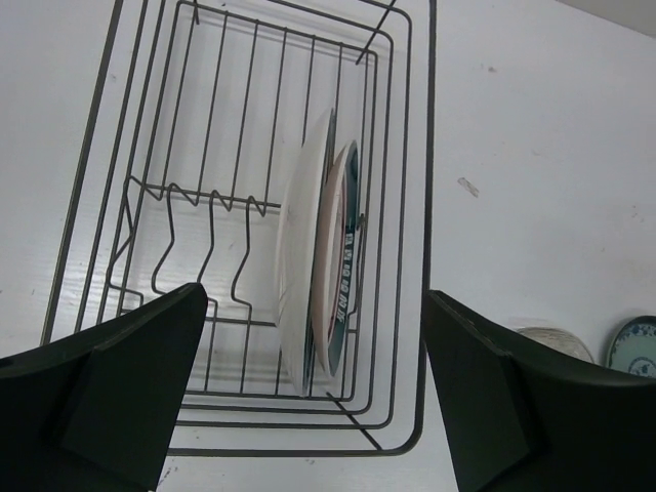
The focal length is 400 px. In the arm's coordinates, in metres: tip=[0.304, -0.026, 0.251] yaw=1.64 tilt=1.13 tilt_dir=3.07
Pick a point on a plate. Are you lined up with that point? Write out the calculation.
Plate: pixel (299, 209)
Spot straight below the gripper: (248, 322)
Error right in the image ≈ 0.007 m
Error up in the image ≈ 0.051 m
Image right, in the arm's axes = (cos(yaw), sin(yaw)) = (cos(1.64), sin(1.64)) = (-0.069, 0.998)
Image up, in the arm's axes = (-sin(yaw), cos(yaw)) = (-0.998, -0.069)
Move = error right × image right + error up × image up = 0.007 × (-0.069, 0.998) + 0.051 × (-0.998, -0.069) = (-0.051, 0.003) m
Target = tip + move = (0.304, -0.026) + (-0.051, 0.003) = (0.253, -0.023) m
Distance to move = √((-0.051)² + 0.003²) = 0.051 m
Lined up (within 0.02 m)? 0.051 ≥ 0.02, so no
